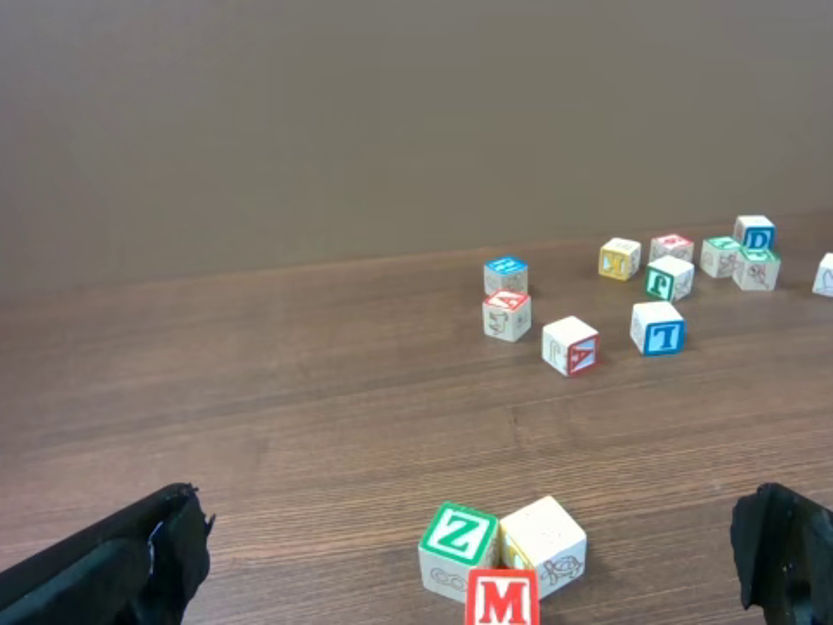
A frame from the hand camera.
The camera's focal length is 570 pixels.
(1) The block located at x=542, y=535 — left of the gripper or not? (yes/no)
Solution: No
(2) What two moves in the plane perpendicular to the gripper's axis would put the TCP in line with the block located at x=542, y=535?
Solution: 1.1 in to the right; 5.3 in down
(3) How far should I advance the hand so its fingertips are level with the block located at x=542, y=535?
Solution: 4.6 in
